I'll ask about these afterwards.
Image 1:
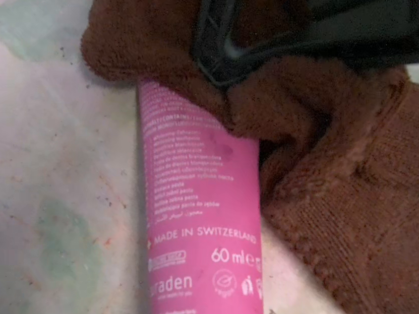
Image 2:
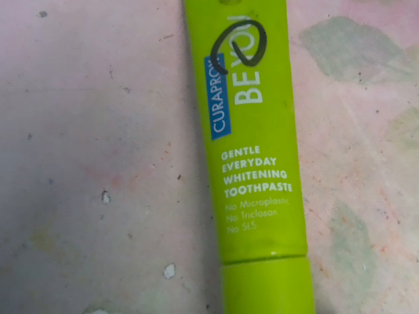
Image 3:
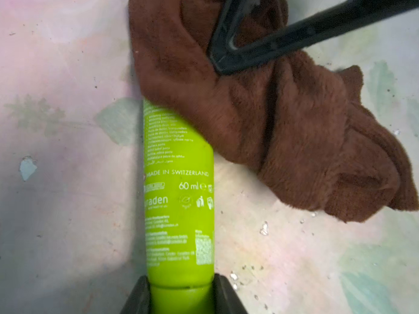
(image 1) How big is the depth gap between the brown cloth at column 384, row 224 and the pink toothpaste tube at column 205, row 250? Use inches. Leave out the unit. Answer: 0.8
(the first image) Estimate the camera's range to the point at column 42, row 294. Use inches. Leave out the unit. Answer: 3.9
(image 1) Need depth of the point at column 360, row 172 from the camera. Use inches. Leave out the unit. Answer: 4.4
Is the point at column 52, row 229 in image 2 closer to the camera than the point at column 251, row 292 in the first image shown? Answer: No
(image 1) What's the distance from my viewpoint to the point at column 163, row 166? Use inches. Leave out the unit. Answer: 3.9
